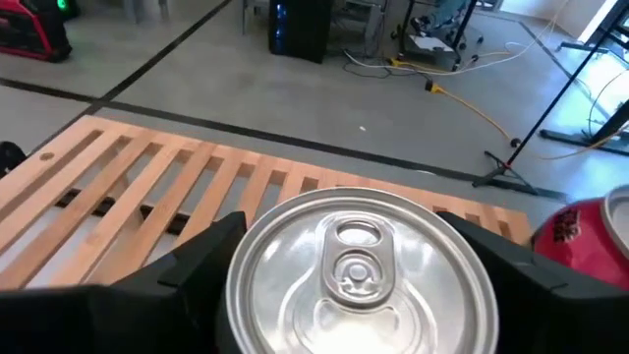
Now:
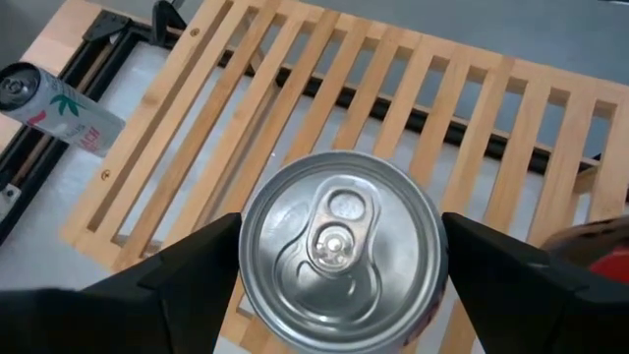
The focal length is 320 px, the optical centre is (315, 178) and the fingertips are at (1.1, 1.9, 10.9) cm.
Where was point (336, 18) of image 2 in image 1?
[213, 148]
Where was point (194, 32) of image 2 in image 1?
[45, 157]
